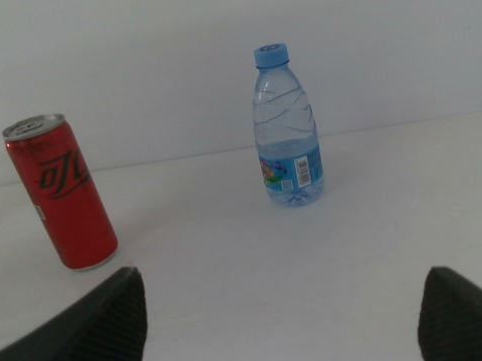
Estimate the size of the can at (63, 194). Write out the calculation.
Real span ≈ 15.6 cm
Endpoints: (29, 117), (95, 265)
Span in the image = √((95 − 29)² + (265 − 117)²) = 162 px
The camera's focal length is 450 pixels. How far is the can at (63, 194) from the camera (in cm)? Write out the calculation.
Distance from the camera = focal length × real span ÷ span in the image = 450 × 15.6 ÷ 162 = 43.3 cm
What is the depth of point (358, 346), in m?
0.311
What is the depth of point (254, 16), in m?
0.563
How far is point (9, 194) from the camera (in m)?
0.677
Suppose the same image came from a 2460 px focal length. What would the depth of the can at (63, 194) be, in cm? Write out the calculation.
Distance from the camera = focal length × real span ÷ span in the image = 2460 × 15.6 ÷ 162 = 236.9 cm
